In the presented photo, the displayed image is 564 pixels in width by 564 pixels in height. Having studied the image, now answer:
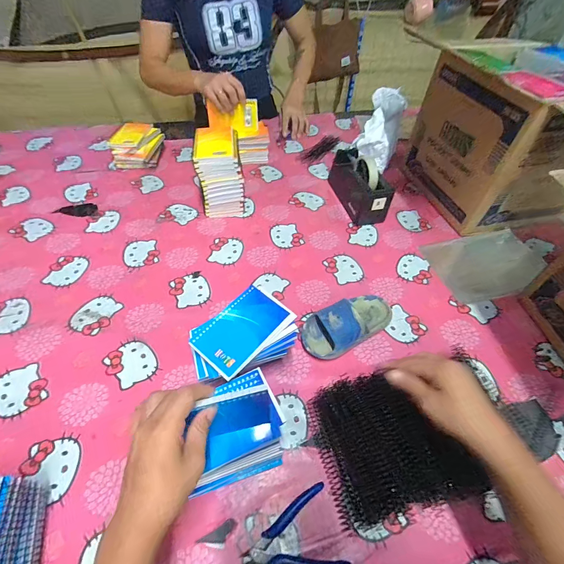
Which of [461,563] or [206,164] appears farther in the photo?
[206,164]

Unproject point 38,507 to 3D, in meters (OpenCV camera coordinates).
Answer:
(-0.291, 0.268, 0.376)

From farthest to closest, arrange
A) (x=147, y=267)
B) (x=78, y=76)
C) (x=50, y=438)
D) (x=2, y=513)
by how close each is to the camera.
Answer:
(x=78, y=76), (x=147, y=267), (x=50, y=438), (x=2, y=513)

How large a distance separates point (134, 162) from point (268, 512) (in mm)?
847

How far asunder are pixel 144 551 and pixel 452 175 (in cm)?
82.5

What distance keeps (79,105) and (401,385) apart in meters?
1.823

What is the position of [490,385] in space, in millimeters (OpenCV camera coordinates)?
(327, 163, 495)

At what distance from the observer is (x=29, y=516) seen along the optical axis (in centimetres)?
35.7

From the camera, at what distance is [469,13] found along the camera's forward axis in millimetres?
1531

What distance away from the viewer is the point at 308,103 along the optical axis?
1.683 metres

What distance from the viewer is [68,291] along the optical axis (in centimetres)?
61.2

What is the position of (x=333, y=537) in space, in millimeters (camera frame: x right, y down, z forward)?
(63, 311, 384)

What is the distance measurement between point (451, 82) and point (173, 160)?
28.60 inches

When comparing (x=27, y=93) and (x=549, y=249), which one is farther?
(x=27, y=93)

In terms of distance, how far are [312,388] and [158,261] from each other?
408mm

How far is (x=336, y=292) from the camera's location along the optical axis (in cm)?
62.3

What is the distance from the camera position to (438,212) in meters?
0.790

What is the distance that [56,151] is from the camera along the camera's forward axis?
3.031 feet

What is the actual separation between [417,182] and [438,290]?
359mm

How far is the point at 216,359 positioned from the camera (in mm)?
429

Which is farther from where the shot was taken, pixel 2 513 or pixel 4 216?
pixel 4 216

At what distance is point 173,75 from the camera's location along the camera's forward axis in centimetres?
100.4

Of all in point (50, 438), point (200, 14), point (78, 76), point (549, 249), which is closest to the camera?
point (50, 438)
